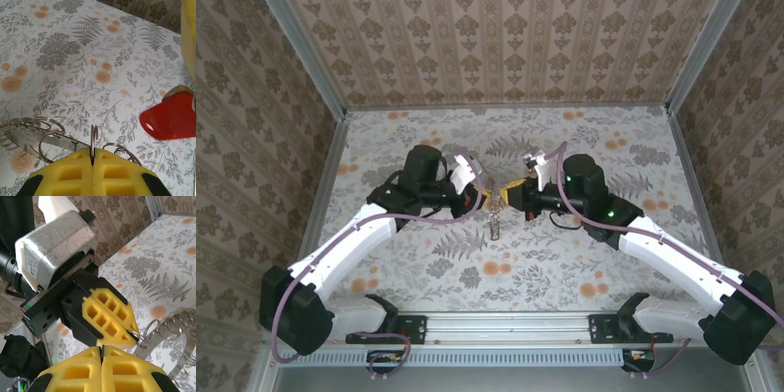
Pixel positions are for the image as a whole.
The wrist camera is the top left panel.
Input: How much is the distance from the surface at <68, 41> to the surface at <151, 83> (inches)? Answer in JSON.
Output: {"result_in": 10.4}
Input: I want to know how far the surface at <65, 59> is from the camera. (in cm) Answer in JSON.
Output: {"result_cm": 42.1}
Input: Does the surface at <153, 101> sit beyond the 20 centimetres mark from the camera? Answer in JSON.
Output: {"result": true}
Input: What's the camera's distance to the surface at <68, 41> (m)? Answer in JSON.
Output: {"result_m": 0.459}
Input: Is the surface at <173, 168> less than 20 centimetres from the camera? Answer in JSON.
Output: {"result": false}
